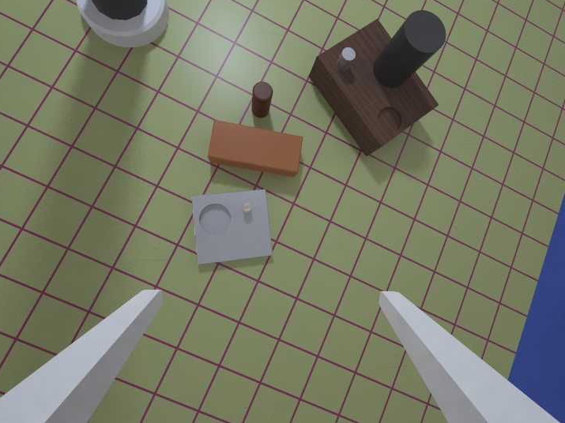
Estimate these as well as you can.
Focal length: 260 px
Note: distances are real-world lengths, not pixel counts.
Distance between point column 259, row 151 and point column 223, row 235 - 98 mm
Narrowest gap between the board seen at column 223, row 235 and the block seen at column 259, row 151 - 21 mm
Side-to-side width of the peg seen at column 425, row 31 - 41 mm
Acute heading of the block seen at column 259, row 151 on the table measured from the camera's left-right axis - 8 deg
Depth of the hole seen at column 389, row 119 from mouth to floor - 4 mm
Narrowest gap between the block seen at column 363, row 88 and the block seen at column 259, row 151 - 61 mm
